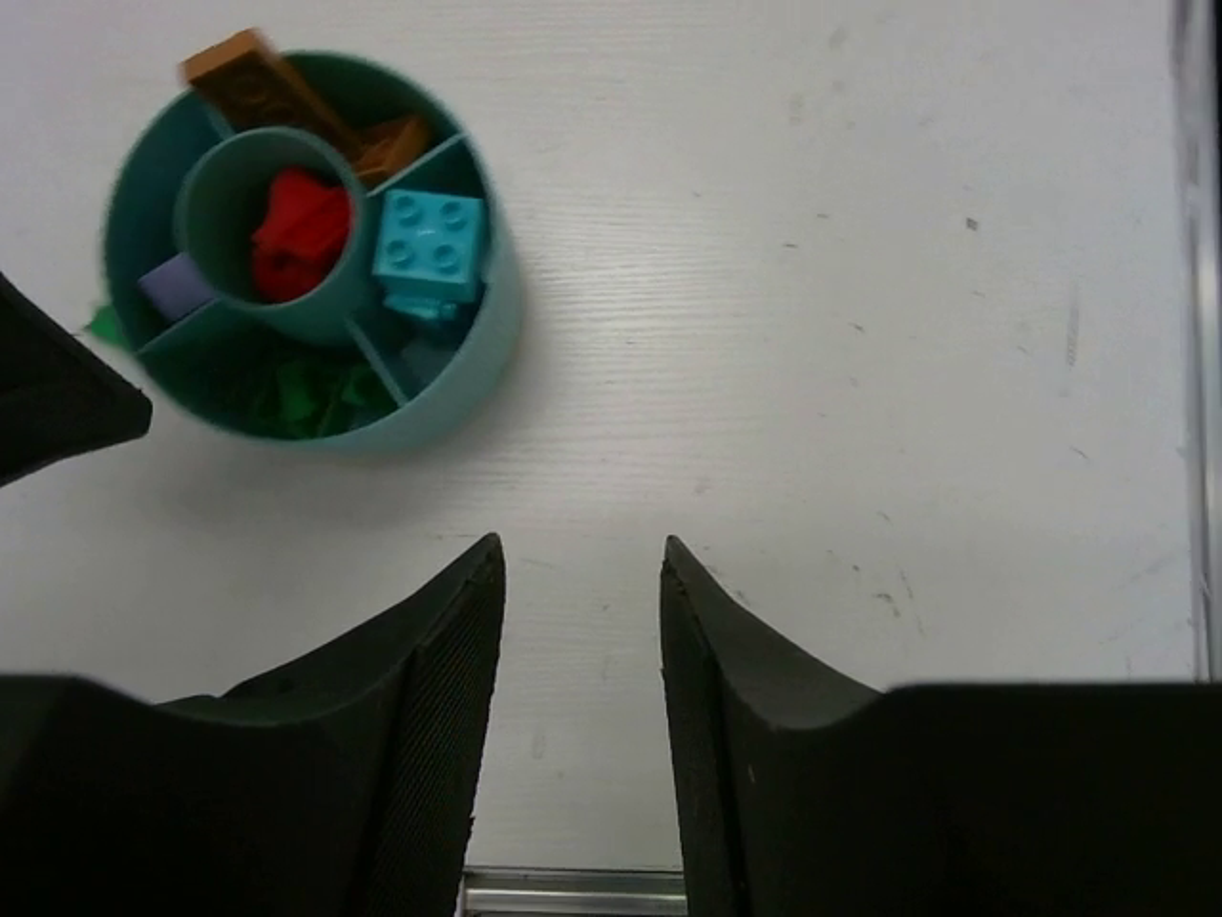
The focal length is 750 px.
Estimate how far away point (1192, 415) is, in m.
0.356
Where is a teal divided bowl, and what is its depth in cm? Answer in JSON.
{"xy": [193, 180], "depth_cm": 25.0}
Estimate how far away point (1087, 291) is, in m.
0.360
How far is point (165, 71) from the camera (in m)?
0.376
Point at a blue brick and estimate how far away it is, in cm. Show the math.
Pixel: (430, 239)
Edge pixels: (379, 239), (481, 253)
Apparent size = √((481 - 379)² + (253 - 239)²) = 103 px
True size ≈ 3.5 cm
Depth = focal length × true size / apparent size = 750 × 3.5 / 103 = 25.5 cm
